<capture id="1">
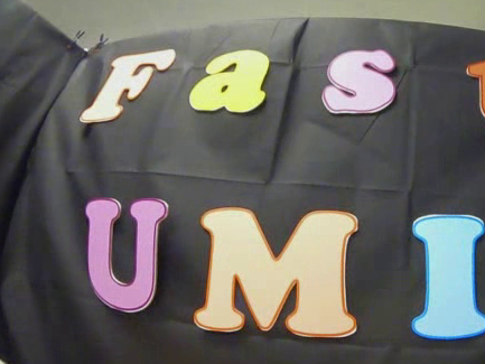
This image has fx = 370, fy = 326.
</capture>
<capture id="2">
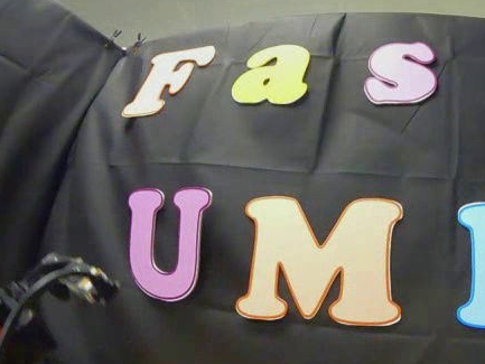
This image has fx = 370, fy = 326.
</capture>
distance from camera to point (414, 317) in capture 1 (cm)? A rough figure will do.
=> 63 centimetres
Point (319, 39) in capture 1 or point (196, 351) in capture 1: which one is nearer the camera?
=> Point (196, 351) in capture 1
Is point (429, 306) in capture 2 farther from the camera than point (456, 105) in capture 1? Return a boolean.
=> False
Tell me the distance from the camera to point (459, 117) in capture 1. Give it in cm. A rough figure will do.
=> 77 centimetres
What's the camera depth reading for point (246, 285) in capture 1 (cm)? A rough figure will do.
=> 77 centimetres
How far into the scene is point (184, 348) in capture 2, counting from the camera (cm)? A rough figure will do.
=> 80 centimetres
